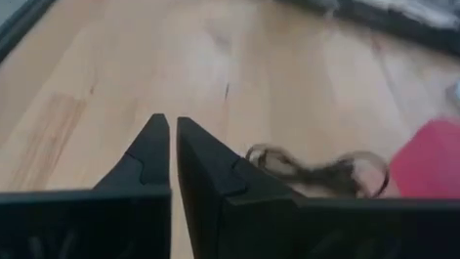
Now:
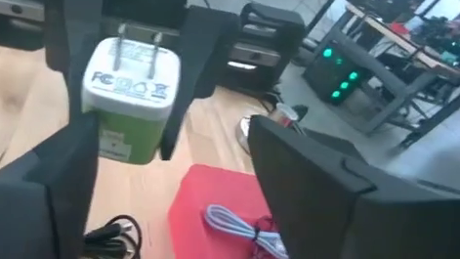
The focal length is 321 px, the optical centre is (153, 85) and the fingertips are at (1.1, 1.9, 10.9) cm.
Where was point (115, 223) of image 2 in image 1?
[351, 159]
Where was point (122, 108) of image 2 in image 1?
out of view
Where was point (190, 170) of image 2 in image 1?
[430, 123]
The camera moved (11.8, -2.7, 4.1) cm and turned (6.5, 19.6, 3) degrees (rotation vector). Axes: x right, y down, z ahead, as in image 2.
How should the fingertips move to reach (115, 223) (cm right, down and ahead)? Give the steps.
Match in image 1: (351, 159)
Lens distortion: small
Without the rotation = (351, 159) rotated by (-6.5, -19.6, -3) degrees = (229, 179)
Parallax in x = 229 - 115 = 114 px
Pixels from centre = 229 - 153 = 76 px
Depth = (focal length * move right - pixels from centre * move ahead) / parallax = (321 * 11.8 - 76 * 4.1) / 114 = (3787.8 - 311.6) / 114 = 3476.2 / 114 = 30.5 cm
Right of the camera = (x - centre x) * depth / focal length = (115 - 153) * 30.5 / 321 = -3.6 cm
Down from the camera = (y - centre y) * depth / focal length = (223 - 85) * 30.5 / 321 = 13.1 cm
Offset = (right, down, depth) - fingertips = (-3.6, 13.1, 30.5) - (1.1, 1.9, 10.9) = (-4.7, 11.2, 19.6) cm
Would the fingertips close on that exact spot? no
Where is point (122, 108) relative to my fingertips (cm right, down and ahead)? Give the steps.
Match in image 1: out of view, so can't triangulate
Depth by eye ~ 10.9 cm
Right of the camera = (x - centre x) * depth / focal length = (122 - 153) * 10.9 / 321 = -1.1 cm
Down from the camera = (y - centre y) * depth / focal length = (108 - 85) * 10.9 / 321 = 0.8 cm
Offset = (right, down, depth) - fingertips = (-1.1, 0.8, 10.9) - (1.1, 1.9, 10.9) = (-2.2, -1.1, 0.0) cm
Would the fingertips close on that exact spot? maybe
